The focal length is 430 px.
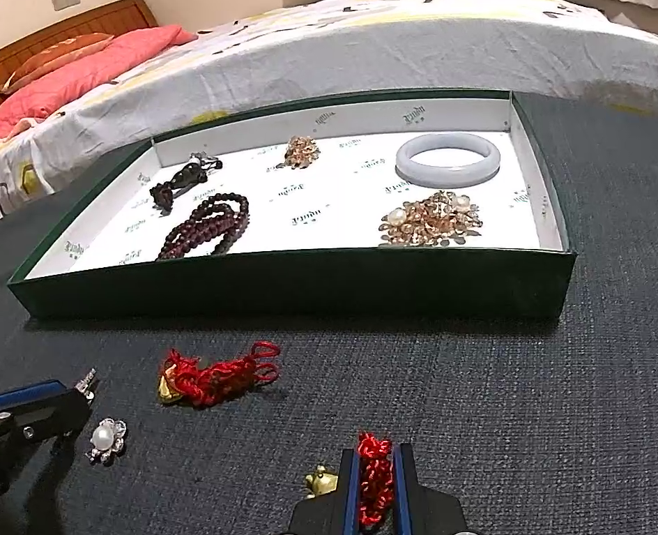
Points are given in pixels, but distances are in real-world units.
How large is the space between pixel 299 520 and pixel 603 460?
0.099m

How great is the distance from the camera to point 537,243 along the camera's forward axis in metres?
0.192

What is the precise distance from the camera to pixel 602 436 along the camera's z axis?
11.2 cm

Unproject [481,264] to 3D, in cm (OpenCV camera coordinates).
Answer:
(5.4, -0.2, 14.5)

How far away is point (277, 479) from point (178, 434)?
4.9 cm

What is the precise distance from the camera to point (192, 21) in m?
1.910

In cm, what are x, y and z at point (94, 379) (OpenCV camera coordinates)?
(-12.1, 5.0, 18.9)

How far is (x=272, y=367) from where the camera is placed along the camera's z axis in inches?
6.50

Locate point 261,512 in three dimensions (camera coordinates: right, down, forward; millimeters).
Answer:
(-24, 77, 121)

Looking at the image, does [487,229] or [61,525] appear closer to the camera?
[61,525]

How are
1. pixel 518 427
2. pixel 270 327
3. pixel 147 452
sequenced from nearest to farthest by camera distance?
1. pixel 518 427
2. pixel 147 452
3. pixel 270 327

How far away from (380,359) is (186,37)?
1.788 m

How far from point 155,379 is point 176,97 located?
568 millimetres

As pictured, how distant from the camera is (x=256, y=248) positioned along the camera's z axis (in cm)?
23.7

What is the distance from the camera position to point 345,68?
51.2 cm

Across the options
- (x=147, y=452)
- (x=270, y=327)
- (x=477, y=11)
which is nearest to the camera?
(x=147, y=452)

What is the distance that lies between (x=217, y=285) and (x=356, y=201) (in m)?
0.104

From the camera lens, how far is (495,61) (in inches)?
17.44

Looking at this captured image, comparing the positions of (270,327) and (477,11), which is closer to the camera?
(270,327)

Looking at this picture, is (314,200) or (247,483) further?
(314,200)

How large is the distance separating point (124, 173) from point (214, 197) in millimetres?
145

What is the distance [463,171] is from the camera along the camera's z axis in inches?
9.62

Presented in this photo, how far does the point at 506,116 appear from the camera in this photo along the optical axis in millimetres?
294
